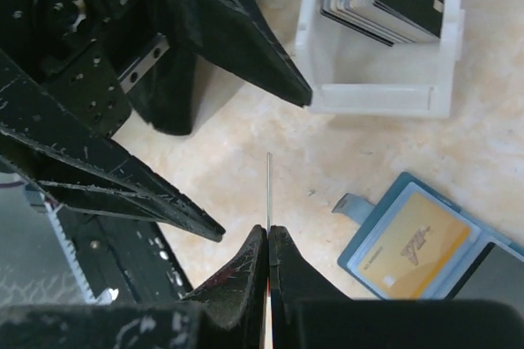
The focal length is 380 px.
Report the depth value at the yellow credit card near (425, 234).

Approximately 31.5cm.

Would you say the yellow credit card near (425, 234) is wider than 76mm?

Nope.

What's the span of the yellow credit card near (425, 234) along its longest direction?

Approximately 8.8cm.

